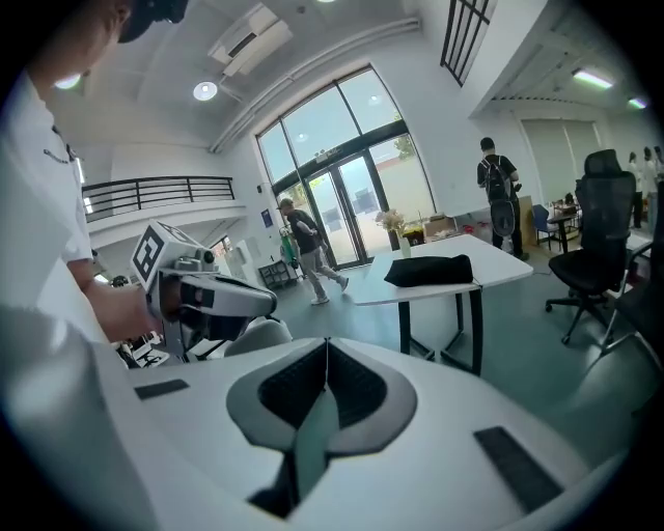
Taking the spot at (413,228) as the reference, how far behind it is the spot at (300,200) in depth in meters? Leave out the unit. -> 1.03
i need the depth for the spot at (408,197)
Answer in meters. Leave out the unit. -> 2.89
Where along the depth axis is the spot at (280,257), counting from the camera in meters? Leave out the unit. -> 4.15
